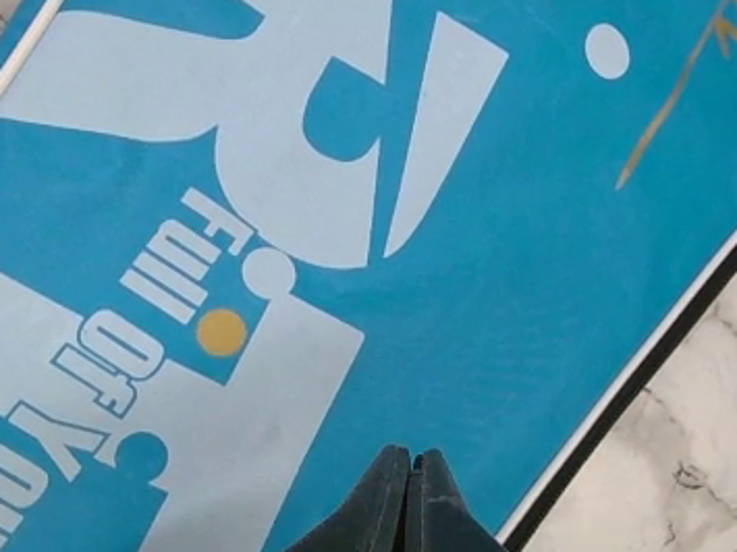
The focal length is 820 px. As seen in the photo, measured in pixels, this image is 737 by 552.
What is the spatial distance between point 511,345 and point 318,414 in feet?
0.187

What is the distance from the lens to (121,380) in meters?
0.207

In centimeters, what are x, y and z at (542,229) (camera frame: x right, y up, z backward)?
(5.0, 1.3, -23.1)

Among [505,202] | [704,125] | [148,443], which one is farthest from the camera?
[704,125]

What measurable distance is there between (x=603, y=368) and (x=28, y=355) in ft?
0.503

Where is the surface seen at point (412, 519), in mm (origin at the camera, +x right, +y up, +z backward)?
(6, -32, -106)

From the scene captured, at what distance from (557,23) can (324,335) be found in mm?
111

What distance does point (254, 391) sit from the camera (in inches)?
8.30

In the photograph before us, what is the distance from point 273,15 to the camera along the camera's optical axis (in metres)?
0.219

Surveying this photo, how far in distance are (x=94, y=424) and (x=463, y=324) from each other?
3.88 inches

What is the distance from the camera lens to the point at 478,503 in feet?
0.711

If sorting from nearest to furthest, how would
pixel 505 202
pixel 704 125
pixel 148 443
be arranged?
pixel 148 443
pixel 505 202
pixel 704 125

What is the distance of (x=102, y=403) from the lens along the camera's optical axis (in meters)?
0.206

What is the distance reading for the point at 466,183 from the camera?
22.6cm

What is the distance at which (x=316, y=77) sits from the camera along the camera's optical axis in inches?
8.61

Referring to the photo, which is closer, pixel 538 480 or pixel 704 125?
pixel 538 480

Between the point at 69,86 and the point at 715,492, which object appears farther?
the point at 715,492

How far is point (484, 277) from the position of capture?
0.739 ft

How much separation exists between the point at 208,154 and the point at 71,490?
0.296ft

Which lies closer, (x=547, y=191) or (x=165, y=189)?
(x=165, y=189)

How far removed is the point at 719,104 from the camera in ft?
0.827

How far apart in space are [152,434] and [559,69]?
15.0 cm

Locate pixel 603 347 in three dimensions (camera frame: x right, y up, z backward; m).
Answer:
(0.068, -0.021, -0.232)
